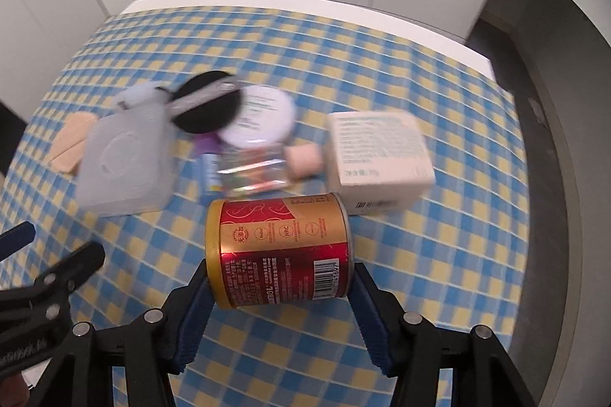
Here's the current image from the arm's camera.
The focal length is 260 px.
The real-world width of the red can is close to 2.4 inches.
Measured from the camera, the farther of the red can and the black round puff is the black round puff.
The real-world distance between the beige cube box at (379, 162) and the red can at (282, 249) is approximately 2.5 inches.
